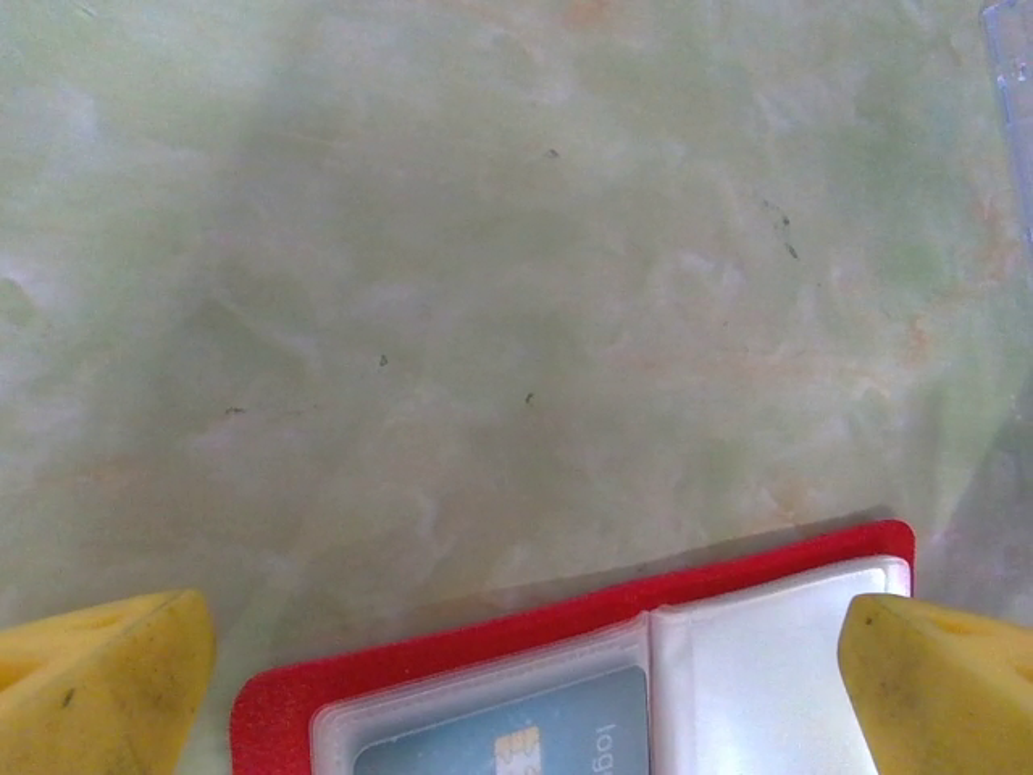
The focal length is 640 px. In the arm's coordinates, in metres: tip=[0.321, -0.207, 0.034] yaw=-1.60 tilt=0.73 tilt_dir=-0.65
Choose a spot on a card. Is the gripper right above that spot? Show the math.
Card: at (501, 735)
Going straight down, the gripper lands at: (470, 558)
Offset right in the picture ≈ 0.002 m
Offset up in the picture ≈ -0.028 m
Picture right, in the arm's axes = (cos(yaw), sin(yaw)) = (cos(-1.60), sin(-1.60)) = (-0.029, -1.000)
Picture up, in the arm's axes = (-sin(yaw), cos(yaw)) = (1.000, -0.029)
Move = offset right * picture right + offset up * picture up = 0.002 * (-0.029, -1.000) + (-0.028) * (1.000, -0.029) = (-0.028, -0.001) m
Target = tip + move = (0.321, -0.207) + (-0.028, -0.001) = (0.293, -0.208) m
Length of the move = sqrt((-0.028)^2 + (-0.001)^2) = 0.028 m
Lined up (within 0.02 m)? 0.028 >= 0.02, so no
